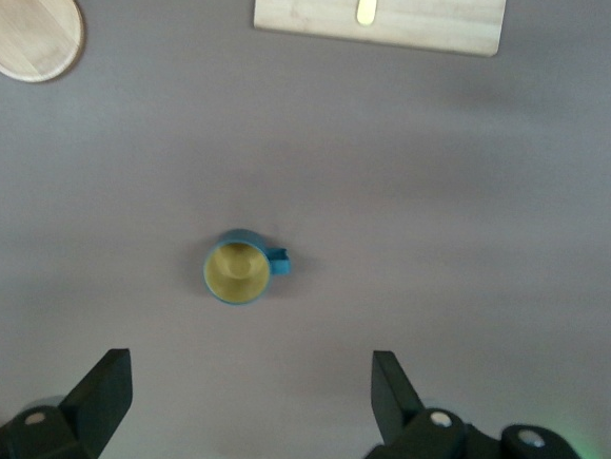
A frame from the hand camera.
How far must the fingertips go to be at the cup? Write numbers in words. forty-two centimetres
